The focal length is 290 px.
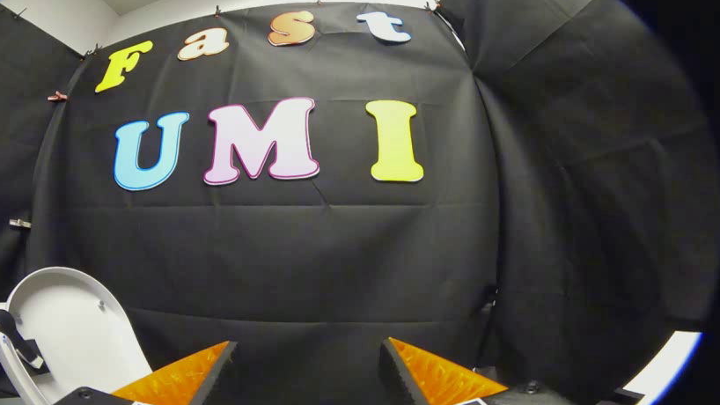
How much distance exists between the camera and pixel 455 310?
759mm

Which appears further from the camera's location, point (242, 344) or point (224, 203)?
point (224, 203)

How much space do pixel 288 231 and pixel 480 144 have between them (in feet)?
2.23

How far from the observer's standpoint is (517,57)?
70.2 centimetres

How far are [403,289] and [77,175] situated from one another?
53.29 inches

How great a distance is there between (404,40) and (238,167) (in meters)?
0.91

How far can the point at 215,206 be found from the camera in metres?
0.80

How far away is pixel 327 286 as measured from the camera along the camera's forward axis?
29.97 inches

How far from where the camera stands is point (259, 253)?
771 millimetres

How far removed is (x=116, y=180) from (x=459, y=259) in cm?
122.0

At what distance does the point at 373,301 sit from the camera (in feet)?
2.49

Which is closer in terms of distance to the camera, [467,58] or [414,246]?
[414,246]

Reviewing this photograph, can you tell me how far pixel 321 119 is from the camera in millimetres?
909

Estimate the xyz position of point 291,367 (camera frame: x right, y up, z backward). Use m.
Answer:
(-0.178, -0.541, -0.682)

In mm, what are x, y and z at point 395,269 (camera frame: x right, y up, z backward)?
(104, -213, -786)

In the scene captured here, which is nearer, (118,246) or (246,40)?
(118,246)

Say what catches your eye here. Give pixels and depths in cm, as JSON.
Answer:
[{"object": "black cloth wall", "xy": [288, 268], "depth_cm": 76.7}]

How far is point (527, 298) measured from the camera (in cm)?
66.9
